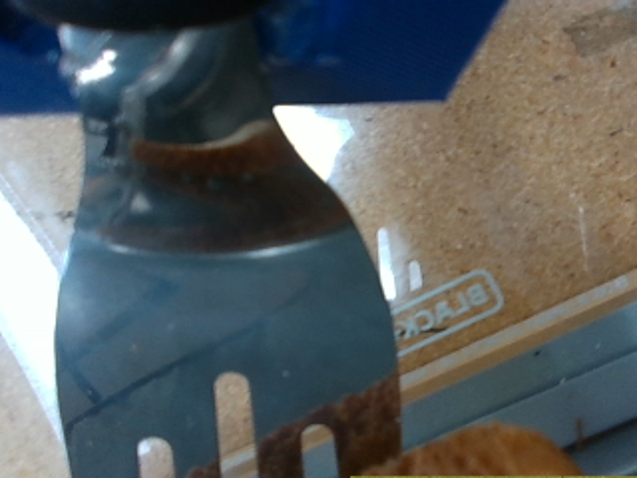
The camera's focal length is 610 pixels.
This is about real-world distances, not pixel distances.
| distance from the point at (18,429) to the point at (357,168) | 18 cm |
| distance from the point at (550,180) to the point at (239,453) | 15 cm |
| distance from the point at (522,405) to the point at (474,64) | 11 cm |
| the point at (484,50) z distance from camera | 19 cm |
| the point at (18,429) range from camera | 25 cm |
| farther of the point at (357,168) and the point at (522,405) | the point at (357,168) |
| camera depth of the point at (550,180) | 20 cm |
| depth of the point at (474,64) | 20 cm |
